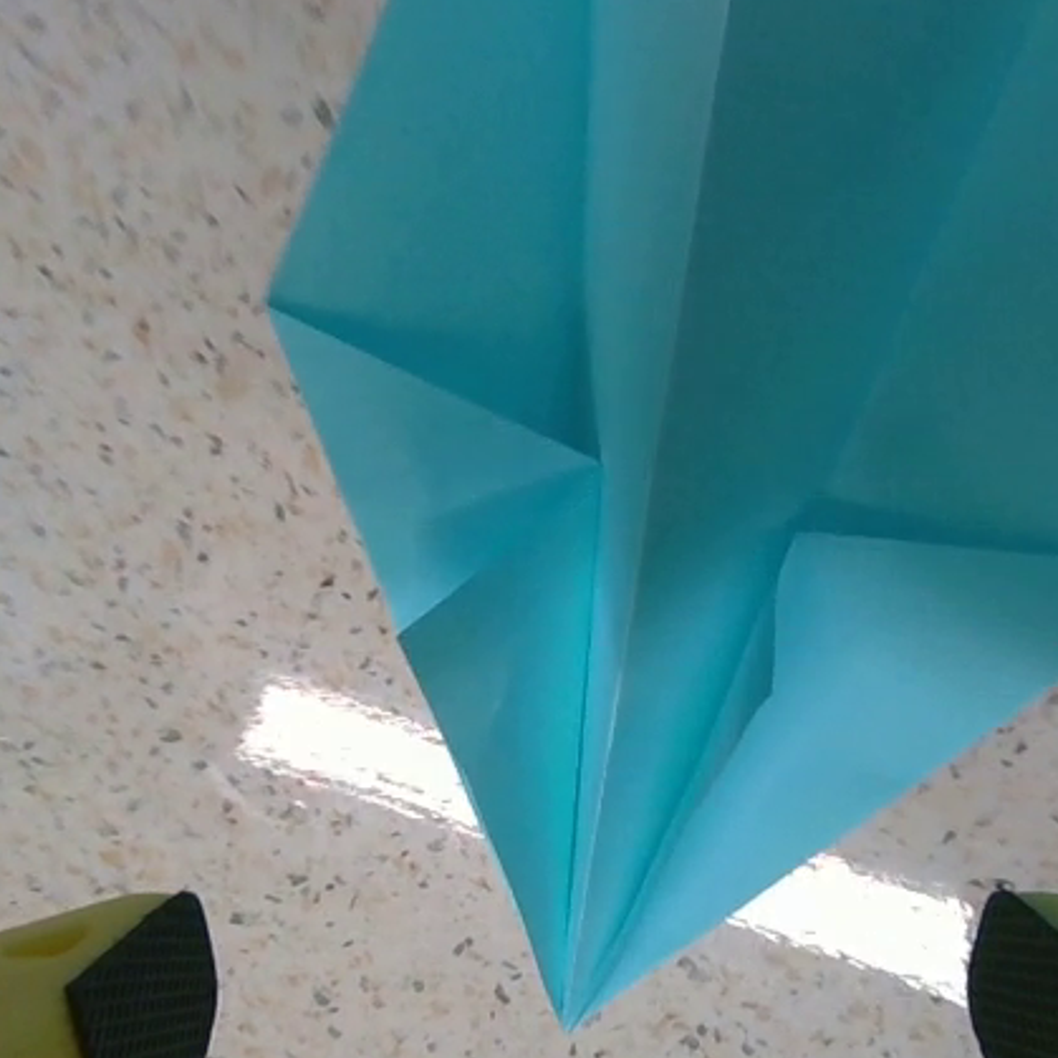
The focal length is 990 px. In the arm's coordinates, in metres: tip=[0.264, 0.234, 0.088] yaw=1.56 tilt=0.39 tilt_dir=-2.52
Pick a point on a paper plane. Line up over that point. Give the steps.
Paper plane: at (776, 390)
Where the gripper would land: (682, 749)
Offset right in the image ≈ 0.013 m
Offset up in the image ≈ 0.053 m
Image right, in the arm's axes = (cos(yaw), sin(yaw)) = (cos(1.56), sin(1.56)) = (0.011, 1.000)
Image up, in the arm's axes = (-sin(yaw), cos(yaw)) = (-1.000, 0.011)
Move = offset right * image right + offset up * image up = 0.013 * (0.011, 1.000) + 0.053 * (-1.000, 0.011) = (-0.053, 0.014) m
Target = tip + move = (0.264, 0.234) + (-0.053, 0.014) = (0.211, 0.248) m
Length of the move = sqrt((-0.053)^2 + 0.014^2) = 0.055 m
Lined up before moving (within 0.02 m)? 0.055 >= 0.02, so no
